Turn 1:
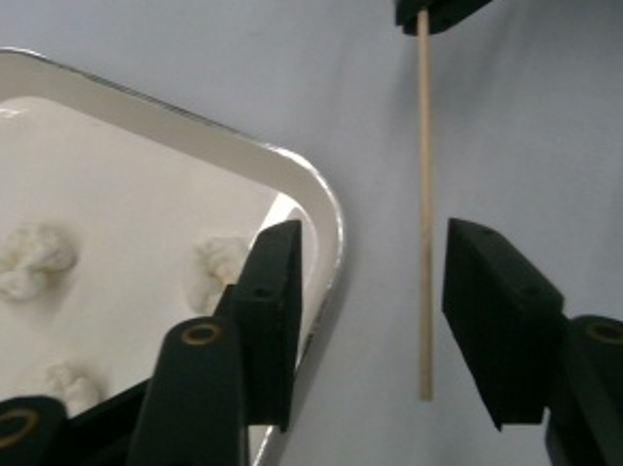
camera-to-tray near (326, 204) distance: 143 millimeters.
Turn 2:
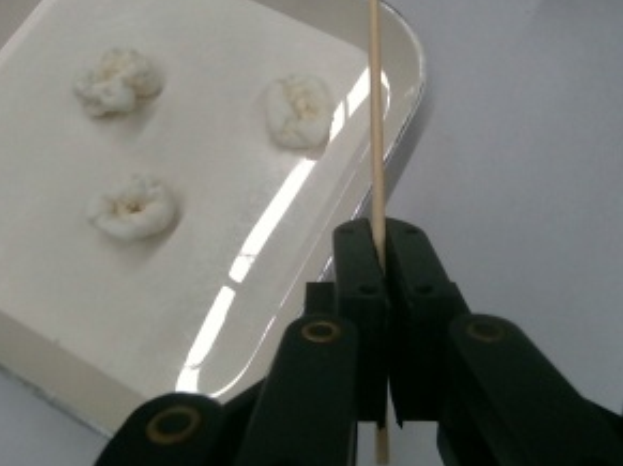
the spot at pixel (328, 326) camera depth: 71 millimeters.
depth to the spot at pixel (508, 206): 150 millimeters.
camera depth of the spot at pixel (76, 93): 151 millimeters.
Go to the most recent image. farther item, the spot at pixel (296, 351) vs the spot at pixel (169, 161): The spot at pixel (169, 161).
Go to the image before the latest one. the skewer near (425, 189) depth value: 133 millimeters.
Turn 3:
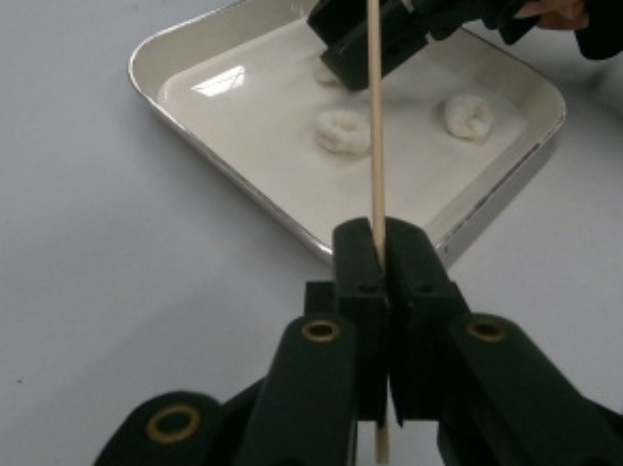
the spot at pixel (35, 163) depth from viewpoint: 178 millimeters.
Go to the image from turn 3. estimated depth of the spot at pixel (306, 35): 241 millimeters.
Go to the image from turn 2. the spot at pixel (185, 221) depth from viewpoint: 150 millimeters.
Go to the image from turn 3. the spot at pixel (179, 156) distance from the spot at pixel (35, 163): 52 millimeters.
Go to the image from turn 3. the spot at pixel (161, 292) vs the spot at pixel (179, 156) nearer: The spot at pixel (161, 292).
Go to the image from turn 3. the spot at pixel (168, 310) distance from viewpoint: 148 millimeters.
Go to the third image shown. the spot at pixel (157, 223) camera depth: 167 millimeters.
